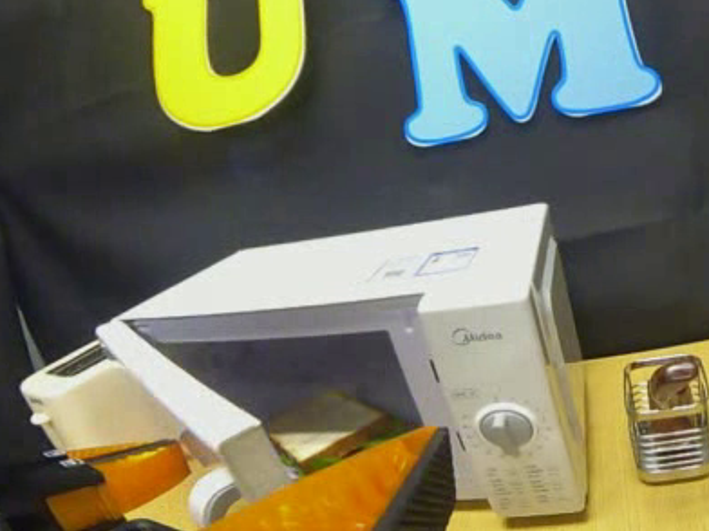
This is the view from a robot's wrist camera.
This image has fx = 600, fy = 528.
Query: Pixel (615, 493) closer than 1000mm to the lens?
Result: yes
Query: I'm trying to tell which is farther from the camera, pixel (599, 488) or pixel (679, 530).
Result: pixel (599, 488)
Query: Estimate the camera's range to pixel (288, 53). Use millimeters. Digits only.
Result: 802
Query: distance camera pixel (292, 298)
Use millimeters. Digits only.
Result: 502
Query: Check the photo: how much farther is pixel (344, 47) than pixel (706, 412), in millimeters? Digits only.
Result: 366
